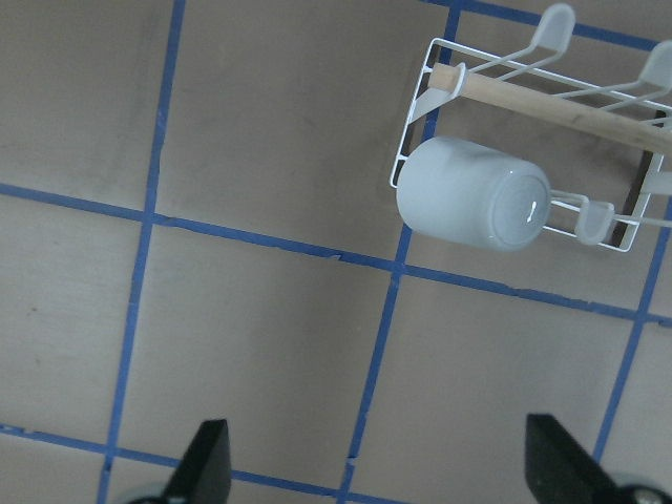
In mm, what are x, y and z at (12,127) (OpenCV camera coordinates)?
(-297, -113, 442)

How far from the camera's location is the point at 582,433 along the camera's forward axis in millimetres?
485

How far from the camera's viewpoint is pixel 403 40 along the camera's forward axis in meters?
0.430

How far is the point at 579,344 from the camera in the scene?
472 millimetres

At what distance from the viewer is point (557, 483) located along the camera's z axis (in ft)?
0.408

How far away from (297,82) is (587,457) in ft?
1.274

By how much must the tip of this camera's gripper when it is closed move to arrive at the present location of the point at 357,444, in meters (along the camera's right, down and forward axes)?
(0.008, 0.135, 0.327)

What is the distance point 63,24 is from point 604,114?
17.28 inches

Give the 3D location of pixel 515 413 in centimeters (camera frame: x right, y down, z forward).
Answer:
(17.5, 15.9, 48.2)

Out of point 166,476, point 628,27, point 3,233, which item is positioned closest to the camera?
point 628,27

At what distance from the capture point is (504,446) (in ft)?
1.599

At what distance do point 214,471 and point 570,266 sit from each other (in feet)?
1.373

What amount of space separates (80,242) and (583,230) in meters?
0.423

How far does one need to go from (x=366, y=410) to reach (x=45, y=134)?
0.396 metres

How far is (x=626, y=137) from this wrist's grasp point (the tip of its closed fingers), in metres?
0.224

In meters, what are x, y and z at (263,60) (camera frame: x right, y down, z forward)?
(-0.067, -0.170, 0.433)

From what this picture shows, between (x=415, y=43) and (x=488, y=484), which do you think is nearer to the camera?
(x=415, y=43)

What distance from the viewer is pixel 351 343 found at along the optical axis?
1.548 ft

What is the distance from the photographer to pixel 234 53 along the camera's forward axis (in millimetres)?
432

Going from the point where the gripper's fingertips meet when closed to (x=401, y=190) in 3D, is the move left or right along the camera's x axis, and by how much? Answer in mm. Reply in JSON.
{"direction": "right", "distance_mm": 34}

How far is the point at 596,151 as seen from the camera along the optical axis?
0.444m

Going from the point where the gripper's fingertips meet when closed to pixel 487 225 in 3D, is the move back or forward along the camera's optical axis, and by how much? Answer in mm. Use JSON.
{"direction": "forward", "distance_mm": 134}

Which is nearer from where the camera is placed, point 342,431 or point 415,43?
point 415,43

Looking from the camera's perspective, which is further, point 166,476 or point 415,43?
point 166,476

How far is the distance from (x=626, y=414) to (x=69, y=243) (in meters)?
0.564

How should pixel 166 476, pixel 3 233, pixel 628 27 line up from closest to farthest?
pixel 628 27
pixel 3 233
pixel 166 476

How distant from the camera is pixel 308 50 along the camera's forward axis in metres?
0.432
